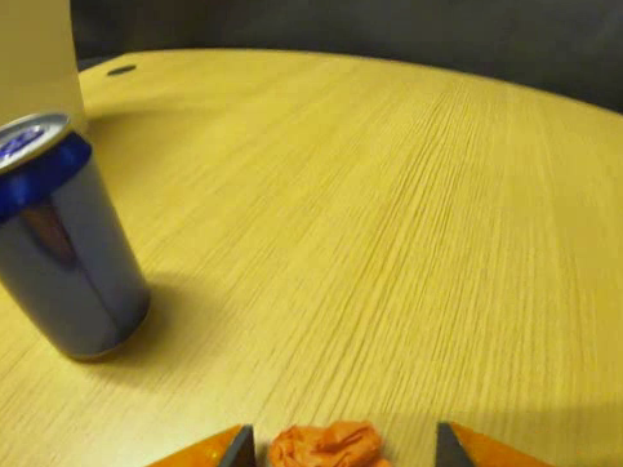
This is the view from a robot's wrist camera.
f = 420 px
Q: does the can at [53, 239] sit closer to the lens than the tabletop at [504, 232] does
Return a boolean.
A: true
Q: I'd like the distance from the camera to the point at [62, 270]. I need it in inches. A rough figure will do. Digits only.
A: 6
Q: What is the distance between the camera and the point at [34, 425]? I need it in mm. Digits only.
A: 146
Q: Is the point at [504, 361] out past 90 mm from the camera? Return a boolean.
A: true
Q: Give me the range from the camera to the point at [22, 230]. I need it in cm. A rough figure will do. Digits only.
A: 12
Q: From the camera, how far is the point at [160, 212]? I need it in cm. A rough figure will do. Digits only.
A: 27
